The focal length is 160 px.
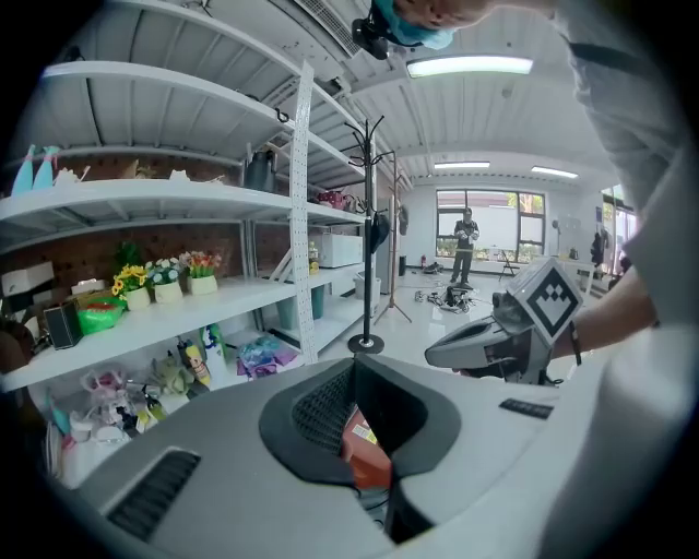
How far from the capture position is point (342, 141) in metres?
1.351

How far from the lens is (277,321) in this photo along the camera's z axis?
1258 millimetres

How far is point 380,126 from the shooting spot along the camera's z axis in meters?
2.164

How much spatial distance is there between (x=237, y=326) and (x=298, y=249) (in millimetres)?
841

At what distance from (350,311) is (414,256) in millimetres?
3918

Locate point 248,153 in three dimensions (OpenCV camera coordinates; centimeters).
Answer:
(-49.4, -59.9, 59.8)

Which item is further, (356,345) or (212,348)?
(356,345)

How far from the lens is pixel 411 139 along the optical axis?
2468 mm

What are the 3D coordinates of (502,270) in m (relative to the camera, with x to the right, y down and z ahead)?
(4.158, -0.224, 3.602)

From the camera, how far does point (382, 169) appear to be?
322.0 centimetres

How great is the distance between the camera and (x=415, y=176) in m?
4.218

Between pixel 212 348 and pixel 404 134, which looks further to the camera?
pixel 404 134

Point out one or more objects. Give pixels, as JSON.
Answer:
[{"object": "vacuum cleaner", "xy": [366, 453]}]

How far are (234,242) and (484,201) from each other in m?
5.773

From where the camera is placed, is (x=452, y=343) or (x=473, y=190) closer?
(x=452, y=343)

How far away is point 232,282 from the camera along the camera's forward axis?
0.848 meters

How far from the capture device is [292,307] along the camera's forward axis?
3.587 feet

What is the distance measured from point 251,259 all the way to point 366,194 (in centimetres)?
93.9
